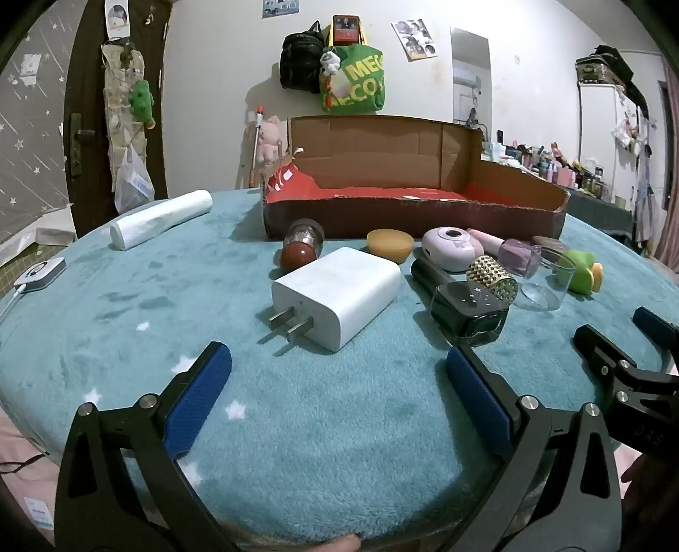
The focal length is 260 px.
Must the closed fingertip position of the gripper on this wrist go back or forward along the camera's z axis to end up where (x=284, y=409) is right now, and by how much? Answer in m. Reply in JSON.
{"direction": "back", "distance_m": 0.043}

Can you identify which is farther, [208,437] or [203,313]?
[203,313]

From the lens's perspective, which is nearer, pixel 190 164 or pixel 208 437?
pixel 208 437

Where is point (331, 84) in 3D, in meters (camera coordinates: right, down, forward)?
(-0.027, -0.890, 1.025)

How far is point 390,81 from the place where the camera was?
1.15 meters

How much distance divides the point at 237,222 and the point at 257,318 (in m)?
0.19

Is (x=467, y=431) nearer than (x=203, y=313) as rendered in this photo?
Yes

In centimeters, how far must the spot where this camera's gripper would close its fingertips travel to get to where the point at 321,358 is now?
2.0

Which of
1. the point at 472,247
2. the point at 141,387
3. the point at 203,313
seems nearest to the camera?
the point at 141,387

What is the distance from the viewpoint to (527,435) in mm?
47

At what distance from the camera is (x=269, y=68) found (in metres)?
1.07

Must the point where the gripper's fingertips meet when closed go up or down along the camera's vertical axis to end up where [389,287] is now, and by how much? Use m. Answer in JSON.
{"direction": "up", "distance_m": 0.026}

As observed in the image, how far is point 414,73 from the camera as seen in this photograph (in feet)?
3.69

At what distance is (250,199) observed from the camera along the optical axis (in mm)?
409

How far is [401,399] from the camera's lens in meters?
0.09

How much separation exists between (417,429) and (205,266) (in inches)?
7.34

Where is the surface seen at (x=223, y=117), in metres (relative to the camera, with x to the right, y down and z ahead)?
(-0.640, -0.856, 1.184)

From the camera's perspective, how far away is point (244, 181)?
53.95 inches

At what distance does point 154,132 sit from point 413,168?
1.47m

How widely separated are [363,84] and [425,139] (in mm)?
891

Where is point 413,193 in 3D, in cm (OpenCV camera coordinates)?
(13.4, -13.7, 43.5)

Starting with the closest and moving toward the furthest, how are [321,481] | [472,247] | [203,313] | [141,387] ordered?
[321,481] < [141,387] < [203,313] < [472,247]

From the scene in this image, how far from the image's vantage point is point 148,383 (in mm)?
89

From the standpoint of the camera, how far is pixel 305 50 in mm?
882

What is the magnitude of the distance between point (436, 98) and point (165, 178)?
1.68 metres

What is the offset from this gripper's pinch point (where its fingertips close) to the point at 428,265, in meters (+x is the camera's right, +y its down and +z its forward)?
(0.060, -0.039, 0.034)

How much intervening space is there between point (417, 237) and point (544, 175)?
163.1cm
